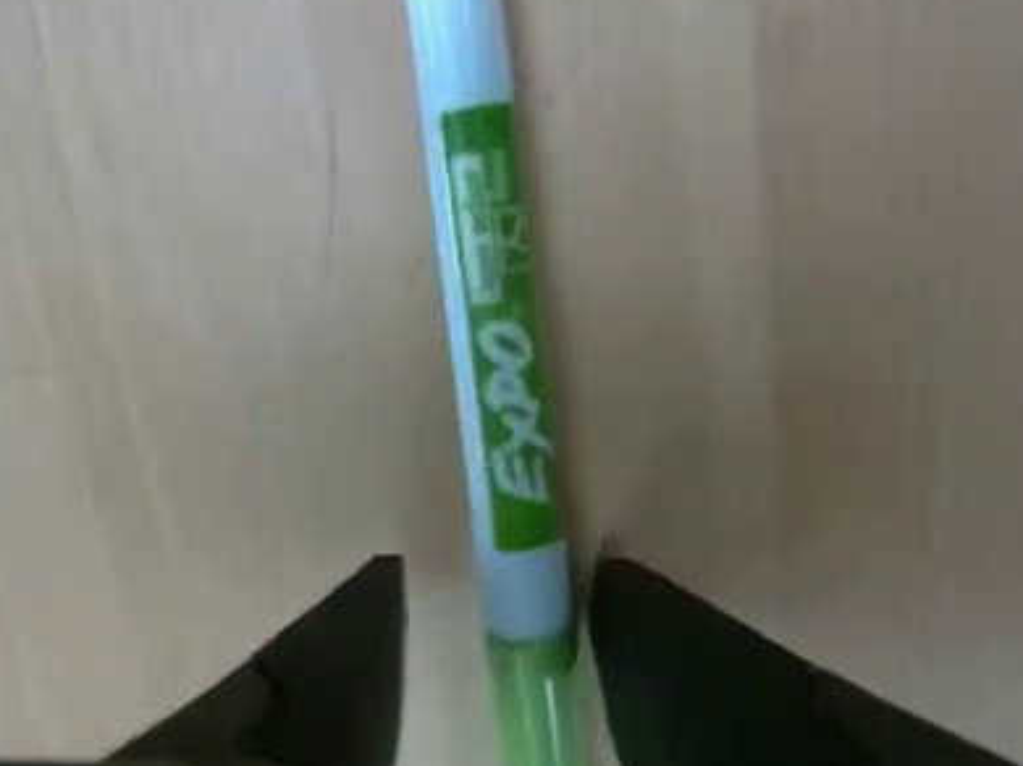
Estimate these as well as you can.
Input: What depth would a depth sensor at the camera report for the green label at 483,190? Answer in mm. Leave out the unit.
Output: 93
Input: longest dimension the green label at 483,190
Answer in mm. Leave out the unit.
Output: 50
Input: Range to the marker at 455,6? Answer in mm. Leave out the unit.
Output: 90
